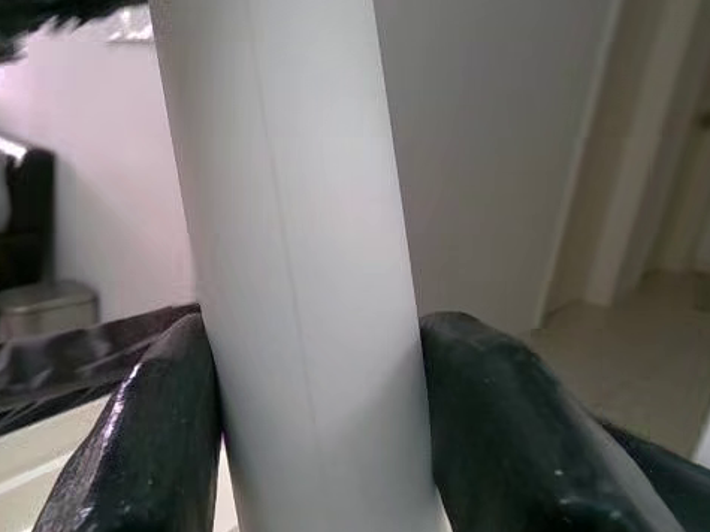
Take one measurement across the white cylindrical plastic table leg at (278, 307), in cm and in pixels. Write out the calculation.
Actual size ≈ 3.0 cm
Edges: (203, 319), (413, 288)
Size in pixels = sqrt((413 - 203)^2 + (319 - 288)^2) = 212 px
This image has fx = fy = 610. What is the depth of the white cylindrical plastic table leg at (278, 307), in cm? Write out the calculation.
Distance from the camera = focal length * actual size / size in pixels = 610 * 3.0 / 212 = 8.6 cm
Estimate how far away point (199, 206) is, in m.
0.085
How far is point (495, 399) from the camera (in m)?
0.068
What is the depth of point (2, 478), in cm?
37.0
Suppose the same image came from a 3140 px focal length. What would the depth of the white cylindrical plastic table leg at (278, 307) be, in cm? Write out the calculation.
Distance from the camera = focal length * actual size / size in pixels = 3140 * 3.0 / 212 = 44.4 cm
